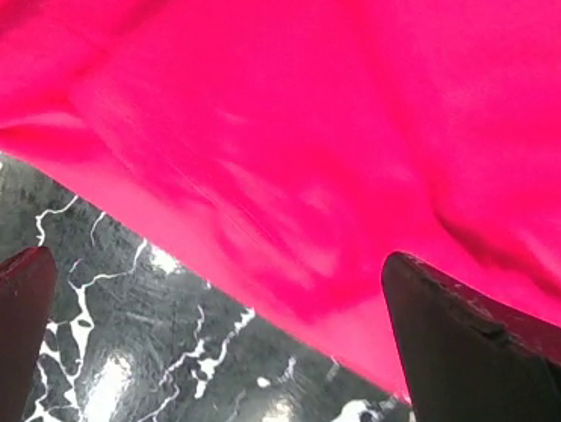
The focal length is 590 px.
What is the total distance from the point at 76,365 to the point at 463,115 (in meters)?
0.216

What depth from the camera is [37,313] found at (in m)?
0.132

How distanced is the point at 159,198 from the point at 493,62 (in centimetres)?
14.3

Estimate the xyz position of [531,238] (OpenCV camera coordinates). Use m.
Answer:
(0.110, 0.012, 0.271)

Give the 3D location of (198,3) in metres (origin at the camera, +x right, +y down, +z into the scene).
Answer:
(-0.030, -0.076, 0.212)

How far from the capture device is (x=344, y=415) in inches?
12.98

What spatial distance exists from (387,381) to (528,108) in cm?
15.0

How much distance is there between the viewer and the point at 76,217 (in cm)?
25.3

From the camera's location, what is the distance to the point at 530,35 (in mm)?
232

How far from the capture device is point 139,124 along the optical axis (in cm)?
22.2

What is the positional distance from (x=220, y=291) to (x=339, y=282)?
0.186 ft

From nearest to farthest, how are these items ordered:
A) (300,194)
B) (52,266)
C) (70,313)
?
(52,266), (300,194), (70,313)

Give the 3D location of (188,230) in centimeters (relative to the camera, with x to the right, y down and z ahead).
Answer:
(-4.0, 0.8, 25.1)

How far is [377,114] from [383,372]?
0.135 m

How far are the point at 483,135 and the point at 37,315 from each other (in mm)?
188

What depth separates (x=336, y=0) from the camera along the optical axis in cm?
22.0

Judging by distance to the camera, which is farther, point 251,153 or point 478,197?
point 478,197

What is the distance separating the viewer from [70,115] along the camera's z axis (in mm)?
220

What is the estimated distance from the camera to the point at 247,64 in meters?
0.225

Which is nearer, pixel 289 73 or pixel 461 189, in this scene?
pixel 289 73

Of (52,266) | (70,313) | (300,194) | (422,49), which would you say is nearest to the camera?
(52,266)

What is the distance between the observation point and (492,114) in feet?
0.800

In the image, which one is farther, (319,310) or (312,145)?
(319,310)
